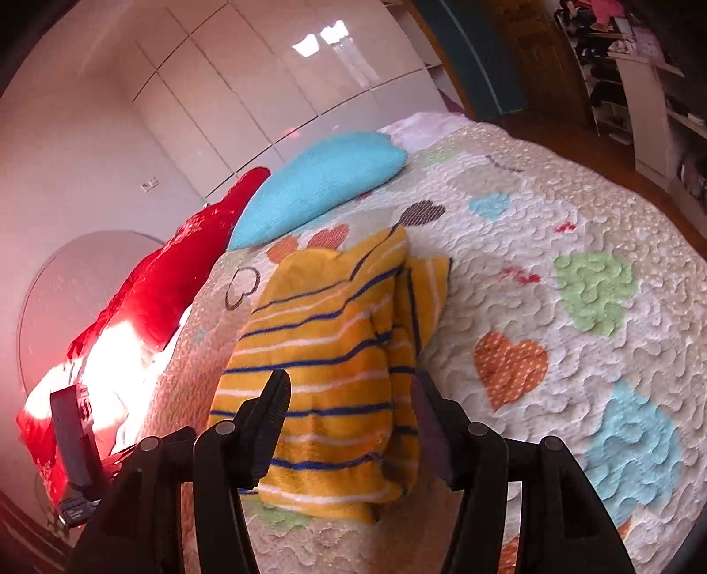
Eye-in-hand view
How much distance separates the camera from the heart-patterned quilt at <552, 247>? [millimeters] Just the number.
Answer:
198
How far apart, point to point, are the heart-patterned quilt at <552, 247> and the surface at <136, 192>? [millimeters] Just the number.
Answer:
2322
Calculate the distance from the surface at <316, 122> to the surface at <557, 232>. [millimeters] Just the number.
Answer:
1954
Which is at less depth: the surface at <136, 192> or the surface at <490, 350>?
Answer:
surface at <490, 350>
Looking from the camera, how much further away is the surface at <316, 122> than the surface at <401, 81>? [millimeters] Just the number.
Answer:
255
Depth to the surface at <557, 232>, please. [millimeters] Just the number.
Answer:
202
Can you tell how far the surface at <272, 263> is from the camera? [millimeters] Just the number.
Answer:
516
